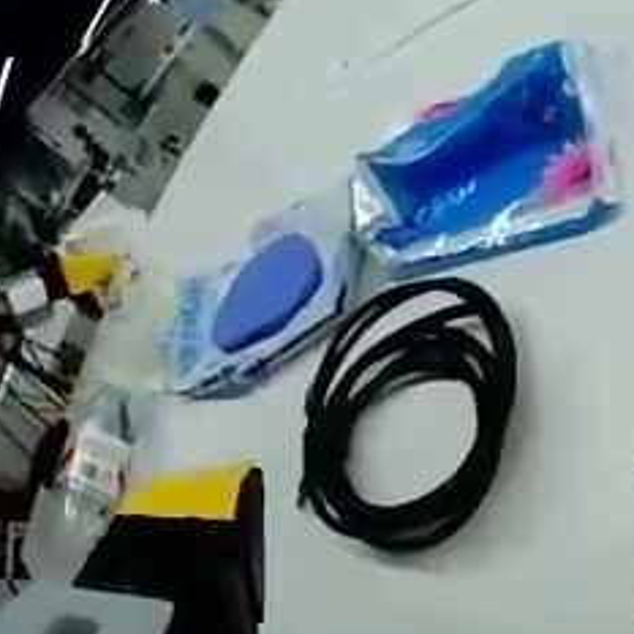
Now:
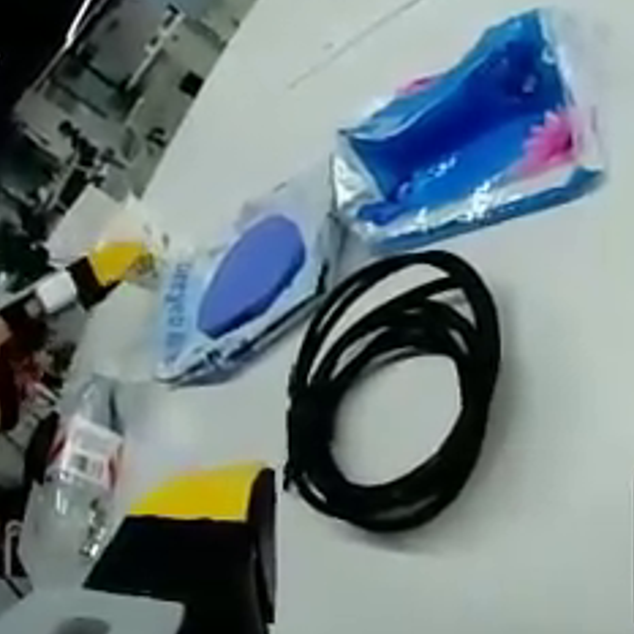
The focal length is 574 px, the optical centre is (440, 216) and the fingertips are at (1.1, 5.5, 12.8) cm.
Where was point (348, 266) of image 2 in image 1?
[366, 289]
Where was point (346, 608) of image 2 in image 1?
[356, 625]
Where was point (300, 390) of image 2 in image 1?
[317, 409]
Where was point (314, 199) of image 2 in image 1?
[331, 220]
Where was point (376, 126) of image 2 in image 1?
[397, 151]
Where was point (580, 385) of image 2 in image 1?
[594, 413]
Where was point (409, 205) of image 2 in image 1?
[427, 230]
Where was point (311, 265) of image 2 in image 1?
[329, 286]
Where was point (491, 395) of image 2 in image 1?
[506, 421]
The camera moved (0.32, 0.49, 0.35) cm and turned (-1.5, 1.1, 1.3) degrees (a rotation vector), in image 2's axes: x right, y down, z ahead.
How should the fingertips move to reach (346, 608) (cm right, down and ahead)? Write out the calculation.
In image 1: (356, 625)
Lens distortion: too large to triangulate
Estimated depth: about 17.5 cm
Right of the camera: about -3.5 cm
Down from the camera: about 14.6 cm
From the fingertips = (right, down, depth) - fingertips = (-3.5, 14.6, 17.5) - (1.1, 5.5, 12.8) = (-4.6, 9.1, 4.7) cm
Between the fingers? no
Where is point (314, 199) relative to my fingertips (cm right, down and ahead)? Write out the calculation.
In image 1: (331, 220)
Lens distortion: small
Corrected for the turn = (331, 220) rotated by (1.5, -1.1, -1.3) degrees = (319, 208)
Parallax in y = 208 - 199 = 9 px, too small to triangulate
Estimated depth: about 34.1 cm
Right of the camera: about -7.7 cm
Down from the camera: about -1.0 cm
From the fingertips = (right, down, depth) - fingertips = (-7.7, -1.0, 34.1) - (1.1, 5.5, 12.8) = (-8.8, -6.5, 21.3) cm
Between the fingers? no
